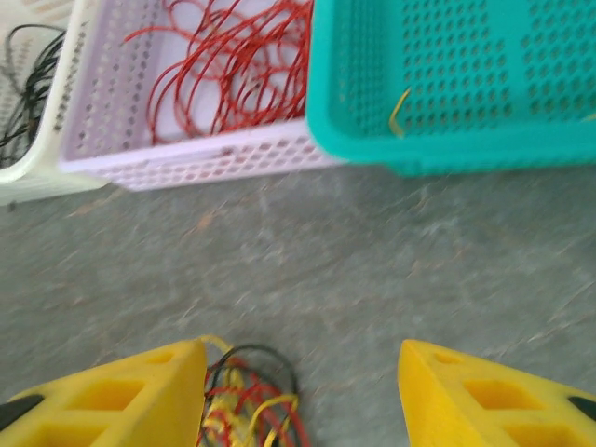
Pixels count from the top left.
Operator: To get the teal basket at x=497, y=74 out of the picture by the longest sideways route, do I slide it left or right? Return JSON.
Robot: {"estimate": "left"}
Operator: Which side of the image centre is crowded by the teal basket at x=497, y=74, left or right? Return JSON.
Robot: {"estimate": "right"}
Operator: In an upside-down mirrored copy of this picture, flipped only top to bottom, which half holds the part of the white basket at x=33, y=177: left or right? Return JSON.
Robot: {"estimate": "left"}
